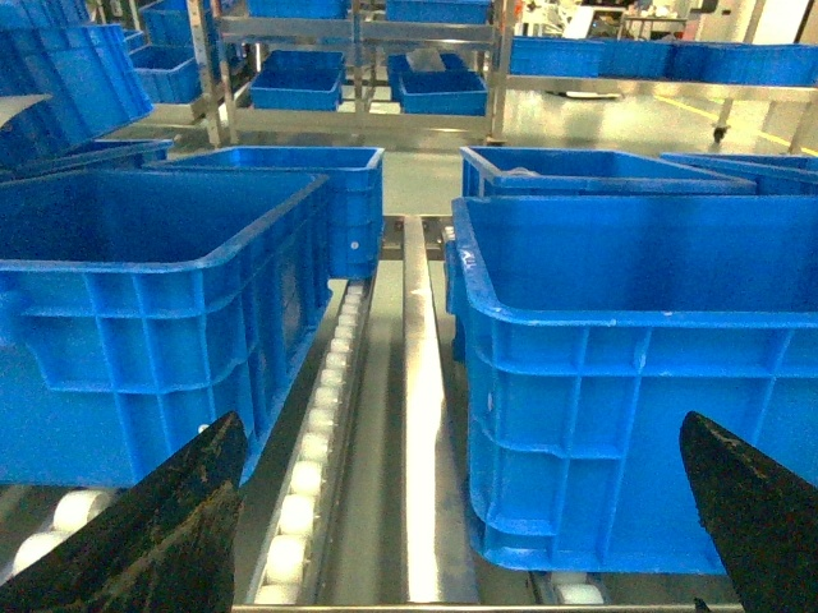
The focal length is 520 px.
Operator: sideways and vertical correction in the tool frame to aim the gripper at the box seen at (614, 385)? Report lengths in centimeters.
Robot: Shift 8.5 cm right and 8.5 cm down.
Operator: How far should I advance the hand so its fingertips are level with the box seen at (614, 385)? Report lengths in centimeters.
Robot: 12.3 cm along the approach axis.
